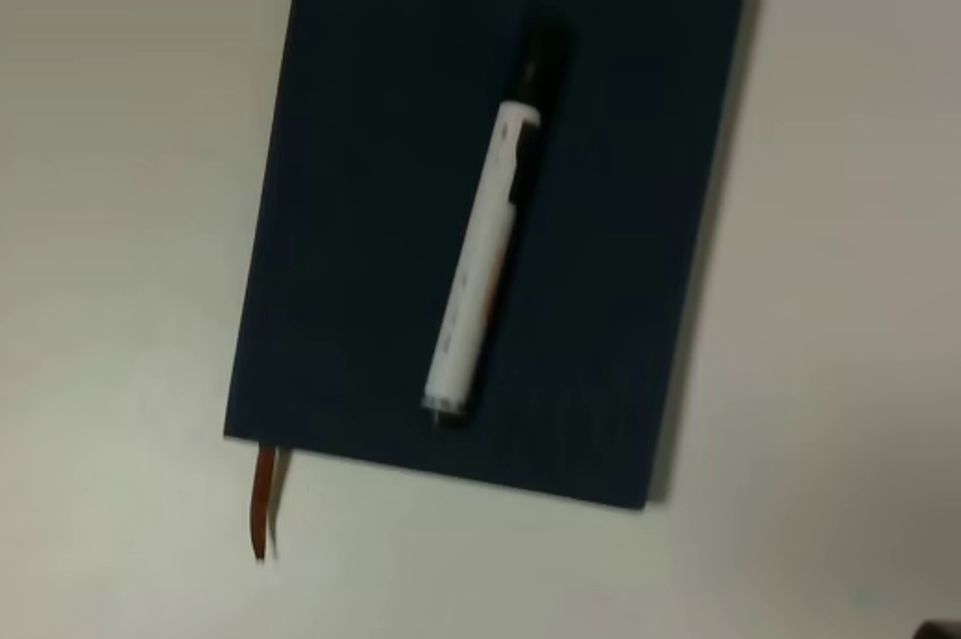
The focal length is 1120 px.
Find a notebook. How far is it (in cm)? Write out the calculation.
Pixel: (361, 276)
Endpoints: (264, 180), (692, 255)
Apparent span = sqrt((692 - 264)**2 + (255 - 180)**2) = 435 px
Real span ~ 14.9 cm
Distance from the camera = focal length * real span / apparent span = 1120 * 14.9 / 435 = 38.4 cm
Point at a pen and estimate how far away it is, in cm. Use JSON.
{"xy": [481, 266], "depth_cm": 36.9}
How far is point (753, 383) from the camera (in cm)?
38.8
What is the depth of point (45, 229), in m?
0.421
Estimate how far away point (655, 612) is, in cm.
39.7
